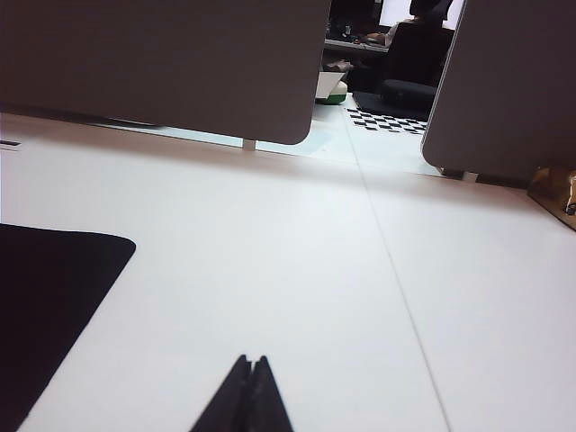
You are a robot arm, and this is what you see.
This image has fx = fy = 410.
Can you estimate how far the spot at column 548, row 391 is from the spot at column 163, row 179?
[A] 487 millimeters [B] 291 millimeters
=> A
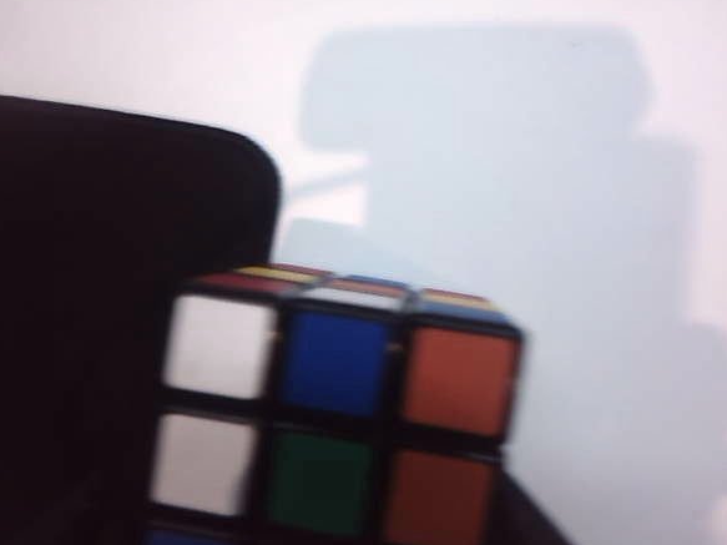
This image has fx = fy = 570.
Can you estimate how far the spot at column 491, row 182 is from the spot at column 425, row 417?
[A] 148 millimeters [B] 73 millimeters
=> B
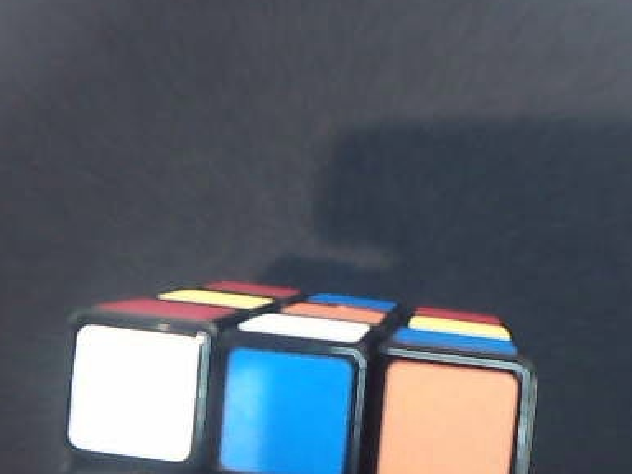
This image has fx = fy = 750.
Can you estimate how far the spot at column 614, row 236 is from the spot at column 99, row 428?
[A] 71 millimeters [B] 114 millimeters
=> B
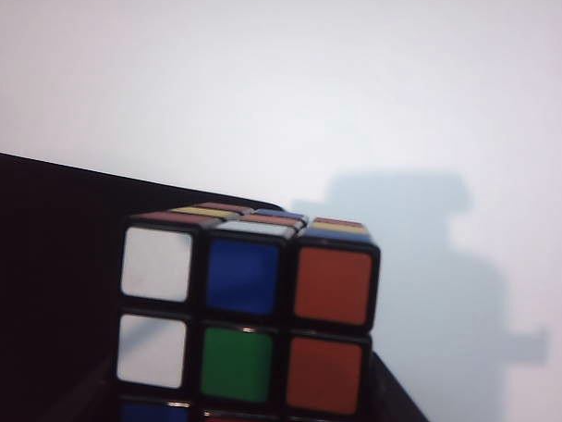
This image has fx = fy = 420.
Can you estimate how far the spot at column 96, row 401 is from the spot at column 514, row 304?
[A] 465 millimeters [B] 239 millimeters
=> B
